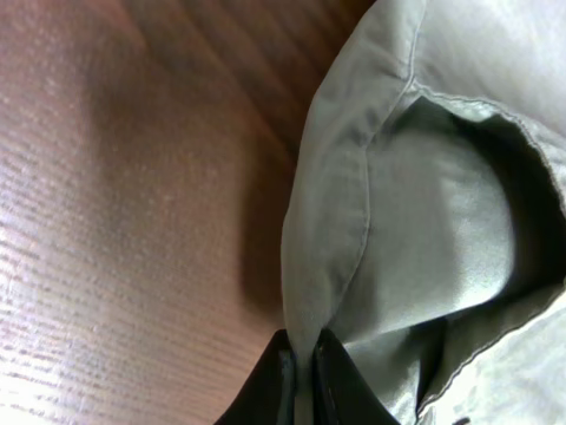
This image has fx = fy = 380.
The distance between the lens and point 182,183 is 15.1 cm.
